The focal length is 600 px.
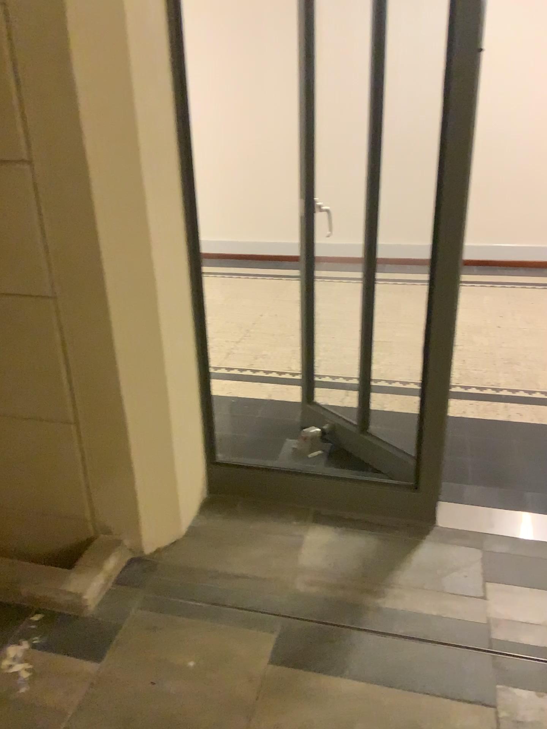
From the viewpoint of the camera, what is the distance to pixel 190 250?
2.03 meters

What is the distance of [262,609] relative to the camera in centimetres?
186

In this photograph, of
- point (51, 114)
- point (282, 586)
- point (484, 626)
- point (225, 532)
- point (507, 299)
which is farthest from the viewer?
point (507, 299)

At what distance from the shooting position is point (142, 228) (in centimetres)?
178

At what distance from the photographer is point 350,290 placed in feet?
10.7

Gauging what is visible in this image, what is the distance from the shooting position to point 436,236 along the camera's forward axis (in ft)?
6.14

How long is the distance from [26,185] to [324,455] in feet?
5.17

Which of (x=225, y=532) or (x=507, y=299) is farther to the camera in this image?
(x=507, y=299)

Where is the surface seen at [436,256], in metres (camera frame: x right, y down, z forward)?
(0.51, -0.31, 1.89)

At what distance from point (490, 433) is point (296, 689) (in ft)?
5.33

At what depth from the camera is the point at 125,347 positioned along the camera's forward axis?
186 cm

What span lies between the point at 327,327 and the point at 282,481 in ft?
3.80

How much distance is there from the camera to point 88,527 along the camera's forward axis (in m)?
2.16

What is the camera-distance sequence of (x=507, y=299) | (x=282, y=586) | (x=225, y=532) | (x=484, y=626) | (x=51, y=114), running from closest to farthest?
(x=51, y=114) < (x=484, y=626) < (x=282, y=586) < (x=225, y=532) < (x=507, y=299)

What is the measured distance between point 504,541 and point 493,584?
0.23 meters

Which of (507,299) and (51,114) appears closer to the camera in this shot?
(51,114)

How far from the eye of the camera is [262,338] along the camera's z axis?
4.17 meters

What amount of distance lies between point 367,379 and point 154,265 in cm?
108

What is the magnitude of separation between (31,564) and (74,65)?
157 cm

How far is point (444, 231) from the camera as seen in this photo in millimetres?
1854

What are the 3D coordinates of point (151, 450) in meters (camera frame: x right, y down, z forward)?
(-0.40, 0.31, 2.00)

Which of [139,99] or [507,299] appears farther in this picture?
[507,299]

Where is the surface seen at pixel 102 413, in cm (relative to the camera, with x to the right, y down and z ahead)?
(-55, 18, 195)
